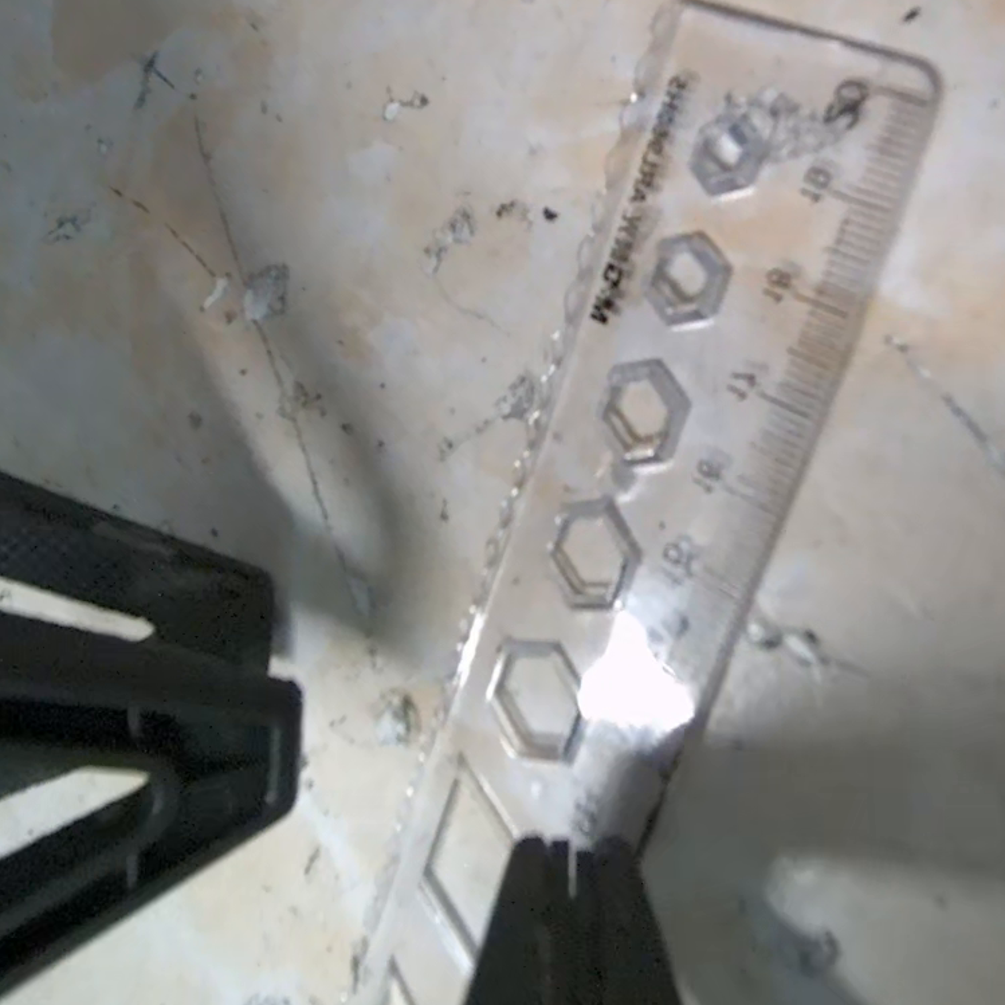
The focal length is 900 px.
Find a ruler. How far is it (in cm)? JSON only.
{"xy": [778, 124], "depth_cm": 9.4}
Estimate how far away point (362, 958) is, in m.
0.121
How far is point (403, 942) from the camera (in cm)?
11.8
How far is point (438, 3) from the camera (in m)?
0.116
